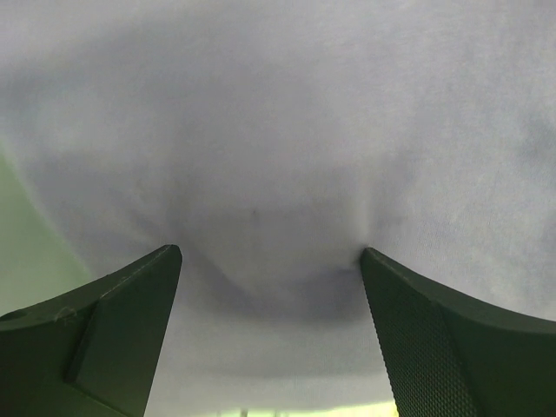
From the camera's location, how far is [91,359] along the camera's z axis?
7.8 centimetres

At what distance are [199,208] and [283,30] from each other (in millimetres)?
76

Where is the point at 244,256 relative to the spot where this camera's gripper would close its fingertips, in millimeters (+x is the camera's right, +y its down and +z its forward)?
(-11, 2, 3)

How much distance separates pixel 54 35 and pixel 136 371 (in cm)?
12.3

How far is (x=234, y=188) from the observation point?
141 mm

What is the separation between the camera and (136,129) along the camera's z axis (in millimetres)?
135

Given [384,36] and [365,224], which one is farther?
[365,224]

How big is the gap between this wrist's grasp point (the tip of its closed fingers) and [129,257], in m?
0.07

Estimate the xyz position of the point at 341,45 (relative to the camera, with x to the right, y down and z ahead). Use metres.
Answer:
(0.025, -0.058, 0.119)

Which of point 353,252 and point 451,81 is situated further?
point 353,252

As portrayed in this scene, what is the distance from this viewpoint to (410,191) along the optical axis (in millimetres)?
139

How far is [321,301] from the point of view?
6.27 inches

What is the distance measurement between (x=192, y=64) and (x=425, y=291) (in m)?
0.11

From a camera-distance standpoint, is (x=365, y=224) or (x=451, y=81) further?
(x=365, y=224)

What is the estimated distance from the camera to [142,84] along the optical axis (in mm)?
129

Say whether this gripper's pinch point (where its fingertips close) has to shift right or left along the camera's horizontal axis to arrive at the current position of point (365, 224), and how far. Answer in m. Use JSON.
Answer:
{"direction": "right", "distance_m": 0.041}

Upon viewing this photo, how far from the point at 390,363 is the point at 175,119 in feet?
0.39

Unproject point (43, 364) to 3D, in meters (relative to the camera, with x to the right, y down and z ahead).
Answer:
(-0.042, 0.028, 0.062)

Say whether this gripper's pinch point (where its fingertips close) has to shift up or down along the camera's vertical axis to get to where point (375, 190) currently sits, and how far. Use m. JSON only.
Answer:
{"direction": "up", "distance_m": 0.026}

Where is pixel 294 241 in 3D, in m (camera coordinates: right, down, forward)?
(0.010, 0.013, 0.147)

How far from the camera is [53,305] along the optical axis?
0.08 m

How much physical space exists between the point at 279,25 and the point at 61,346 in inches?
4.50

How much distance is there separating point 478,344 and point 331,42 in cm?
10.3

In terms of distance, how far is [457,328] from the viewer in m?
0.07

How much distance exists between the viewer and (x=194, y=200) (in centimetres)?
14.4
